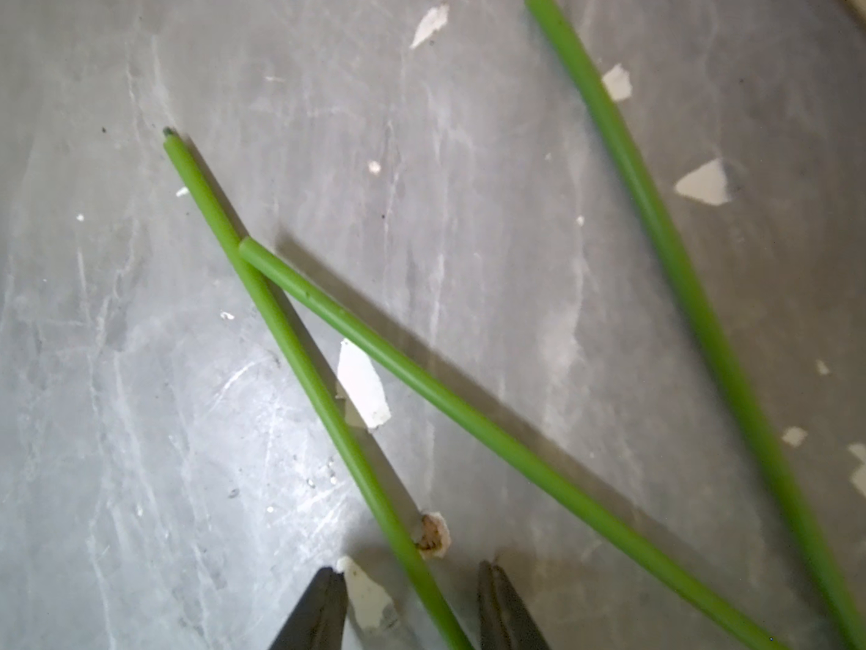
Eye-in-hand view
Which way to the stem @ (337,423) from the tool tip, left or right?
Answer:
left
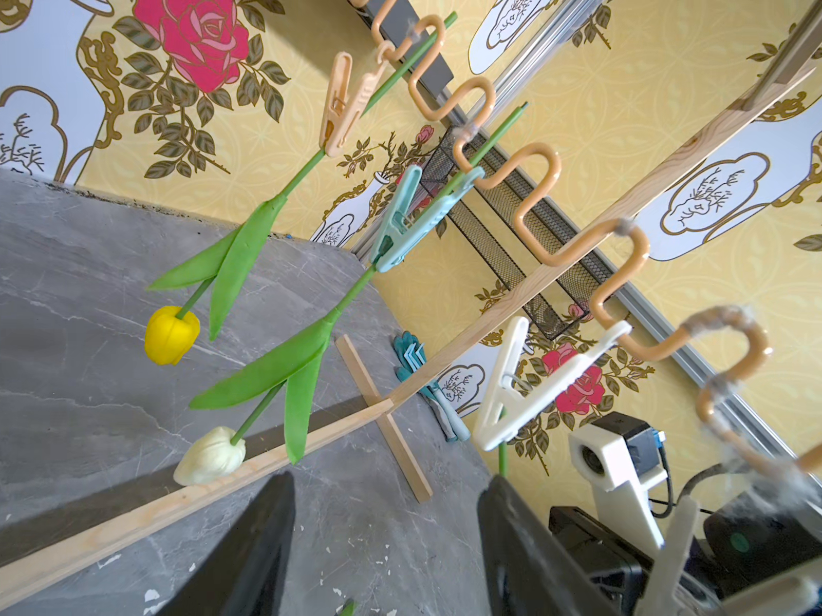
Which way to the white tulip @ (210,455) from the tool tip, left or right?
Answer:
left
